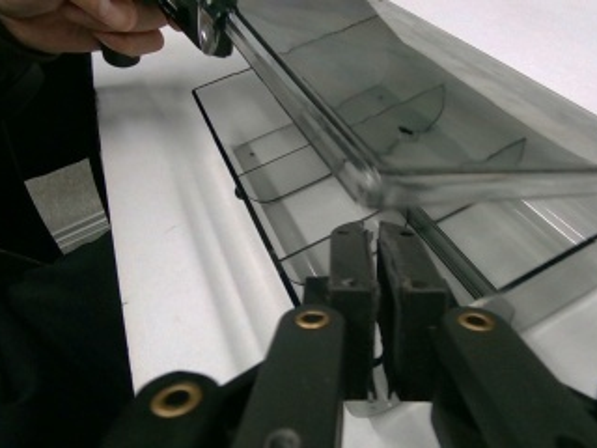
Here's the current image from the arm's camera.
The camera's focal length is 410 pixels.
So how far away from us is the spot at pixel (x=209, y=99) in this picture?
The distance between the camera and the spot at pixel (x=209, y=99) comes out to 0.230 meters.
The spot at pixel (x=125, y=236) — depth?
From the lens, the spot at pixel (x=125, y=236) is about 0.229 meters away.
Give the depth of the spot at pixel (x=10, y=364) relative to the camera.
The spot at pixel (x=10, y=364) lies at roughly 0.251 meters from the camera.
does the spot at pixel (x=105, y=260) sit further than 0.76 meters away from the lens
no
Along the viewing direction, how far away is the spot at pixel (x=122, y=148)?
Measured from the camera, the spot at pixel (x=122, y=148) is 0.291 meters away.
